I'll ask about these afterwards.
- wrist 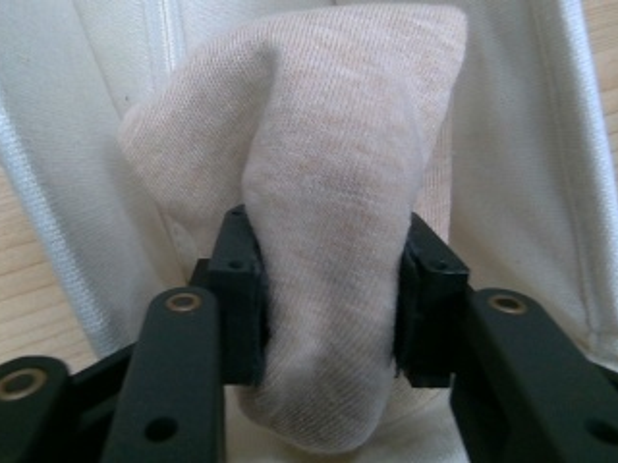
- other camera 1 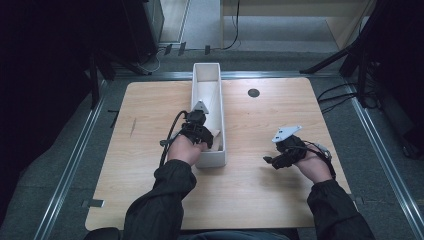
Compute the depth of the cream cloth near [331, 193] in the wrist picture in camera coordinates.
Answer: 8.2 centimetres
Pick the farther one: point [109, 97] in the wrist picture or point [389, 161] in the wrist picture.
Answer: point [109, 97] in the wrist picture
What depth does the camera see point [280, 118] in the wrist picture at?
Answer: 8.3 centimetres
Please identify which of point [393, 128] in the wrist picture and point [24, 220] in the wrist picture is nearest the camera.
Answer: point [393, 128] in the wrist picture
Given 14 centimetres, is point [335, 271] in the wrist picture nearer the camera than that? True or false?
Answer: true
